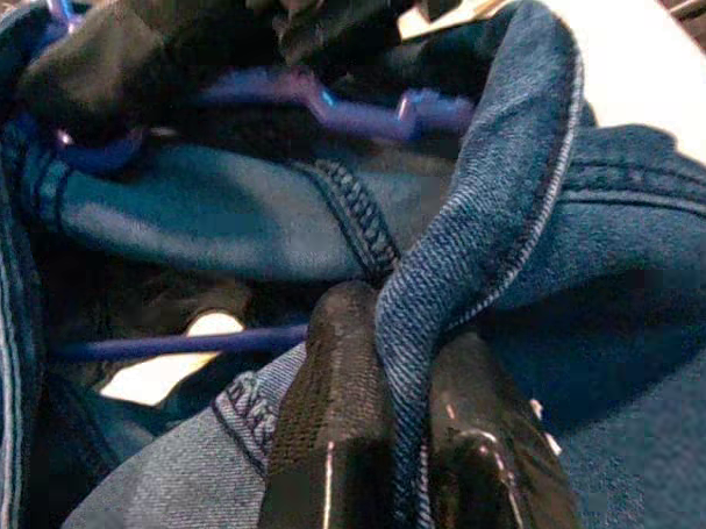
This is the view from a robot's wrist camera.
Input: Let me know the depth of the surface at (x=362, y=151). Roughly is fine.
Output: Maybe 14 centimetres.
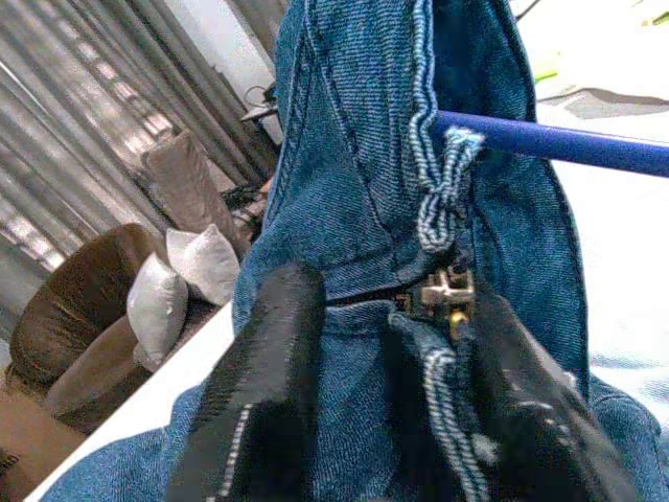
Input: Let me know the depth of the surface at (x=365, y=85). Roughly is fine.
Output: Maybe 10 centimetres.
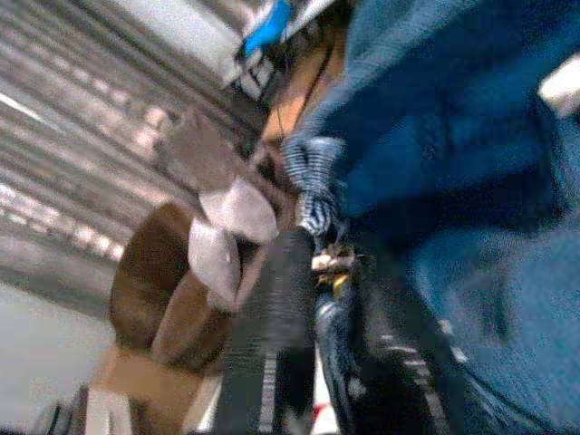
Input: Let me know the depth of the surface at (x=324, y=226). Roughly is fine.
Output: Maybe 9 centimetres.
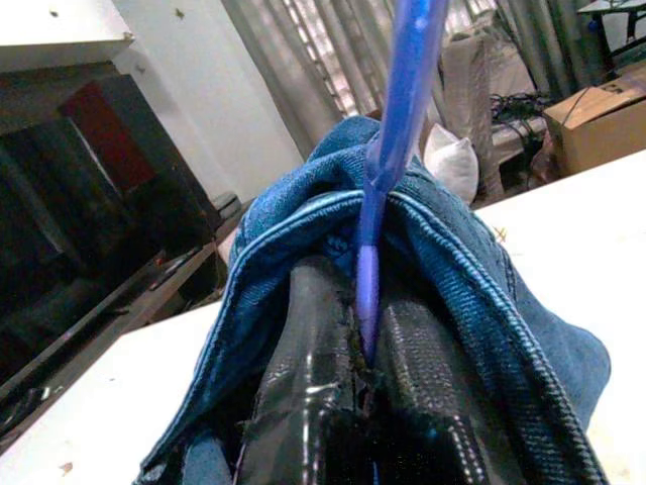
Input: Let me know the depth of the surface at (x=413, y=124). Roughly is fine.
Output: Maybe 7 centimetres.
